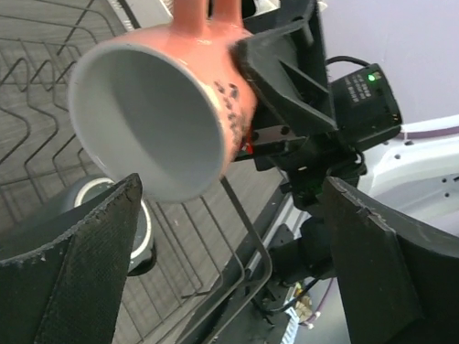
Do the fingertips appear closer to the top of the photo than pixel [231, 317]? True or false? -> True
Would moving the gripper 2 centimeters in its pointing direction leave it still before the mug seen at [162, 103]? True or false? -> True
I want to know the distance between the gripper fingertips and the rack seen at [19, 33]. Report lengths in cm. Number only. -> 43.5
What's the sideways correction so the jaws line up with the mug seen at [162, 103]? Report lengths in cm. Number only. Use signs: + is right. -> -3.2
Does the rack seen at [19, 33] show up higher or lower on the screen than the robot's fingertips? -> Higher
